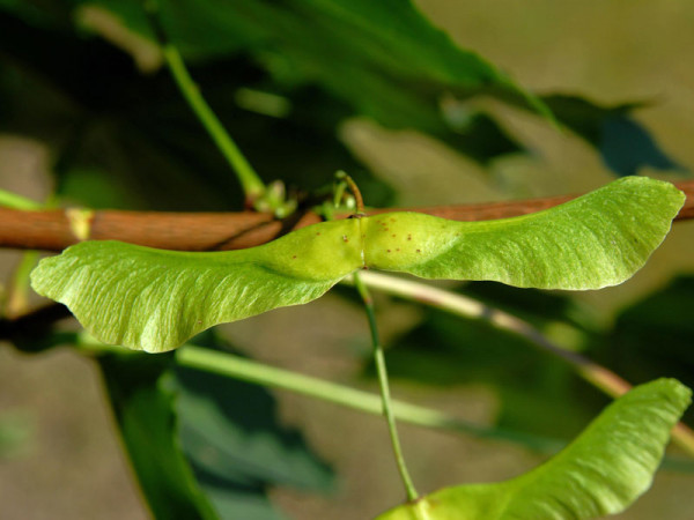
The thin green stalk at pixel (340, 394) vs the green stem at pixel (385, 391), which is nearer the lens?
The green stem.

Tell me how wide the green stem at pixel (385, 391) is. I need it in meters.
0.001 meters.

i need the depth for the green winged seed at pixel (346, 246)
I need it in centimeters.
14.1 centimeters.

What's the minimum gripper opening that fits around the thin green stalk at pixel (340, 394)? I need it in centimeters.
0.3 centimeters.

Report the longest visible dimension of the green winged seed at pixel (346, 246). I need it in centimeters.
7.5 centimeters.

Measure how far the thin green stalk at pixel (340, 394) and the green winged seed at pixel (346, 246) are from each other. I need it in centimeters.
6.4 centimeters.

